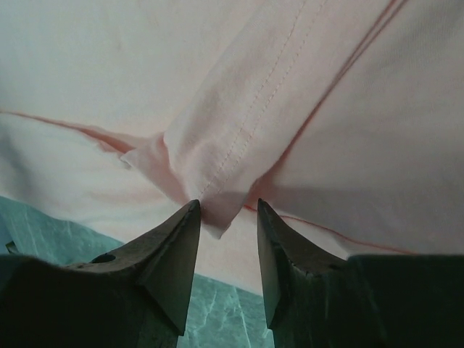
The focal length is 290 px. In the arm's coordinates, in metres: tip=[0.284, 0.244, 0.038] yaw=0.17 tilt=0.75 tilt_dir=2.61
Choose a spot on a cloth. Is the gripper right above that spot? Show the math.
Cloth: pixel (320, 108)
Going straight down, the gripper lands at: (236, 201)
Gap right in the picture ≈ 0.035 m
Gap up in the picture ≈ 0.052 m
Picture right, in the arm's axes = (cos(yaw), sin(yaw)) = (cos(0.17), sin(0.17)) = (0.986, 0.169)
Picture up, in the arm's axes = (-sin(yaw), cos(yaw)) = (-0.169, 0.986)
Move = gap right × picture right + gap up × picture up = 0.035 × (0.986, 0.169) + 0.052 × (-0.169, 0.986) = (0.026, 0.057) m
Target = tip + move = (0.284, 0.244) + (0.026, 0.057) = (0.310, 0.301) m
Length of the move = √(0.026² + 0.057²) = 0.063 m
Lined up (within 0.02 m)? 0.063 ≥ 0.02, so no
